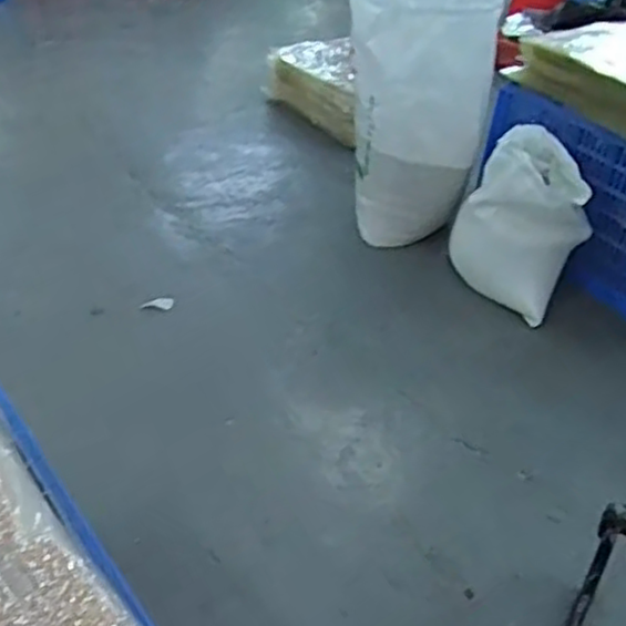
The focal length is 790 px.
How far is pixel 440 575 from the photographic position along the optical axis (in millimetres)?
1359

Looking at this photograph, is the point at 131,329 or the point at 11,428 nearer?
the point at 11,428

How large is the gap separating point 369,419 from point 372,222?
0.597m

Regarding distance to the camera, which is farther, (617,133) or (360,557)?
(617,133)

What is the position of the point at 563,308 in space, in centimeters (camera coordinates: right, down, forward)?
(56.1, -1.0, 178.0)

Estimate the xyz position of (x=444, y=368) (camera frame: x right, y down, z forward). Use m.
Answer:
(0.276, 0.116, 1.663)

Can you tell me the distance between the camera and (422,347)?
180.3 cm

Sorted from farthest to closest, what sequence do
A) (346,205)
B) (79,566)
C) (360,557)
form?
1. (346,205)
2. (360,557)
3. (79,566)

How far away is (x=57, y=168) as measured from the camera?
87.64 inches

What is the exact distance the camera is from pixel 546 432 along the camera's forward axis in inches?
61.93

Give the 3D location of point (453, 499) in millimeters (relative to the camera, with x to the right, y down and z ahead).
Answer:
(269, 355, 1528)

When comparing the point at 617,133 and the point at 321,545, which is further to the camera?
the point at 617,133

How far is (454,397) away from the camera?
161.8 cm

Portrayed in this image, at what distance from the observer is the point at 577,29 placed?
1.820 metres

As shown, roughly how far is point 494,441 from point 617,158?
679 mm

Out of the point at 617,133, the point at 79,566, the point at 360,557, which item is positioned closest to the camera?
the point at 79,566

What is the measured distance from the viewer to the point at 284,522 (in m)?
1.404

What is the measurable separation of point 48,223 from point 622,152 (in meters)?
1.413

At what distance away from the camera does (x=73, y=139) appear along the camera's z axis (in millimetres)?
2308

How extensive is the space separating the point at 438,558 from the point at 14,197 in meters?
1.461

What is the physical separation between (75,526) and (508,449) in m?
0.912

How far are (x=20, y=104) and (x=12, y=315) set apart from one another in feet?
3.249

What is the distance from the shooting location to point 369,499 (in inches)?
57.11
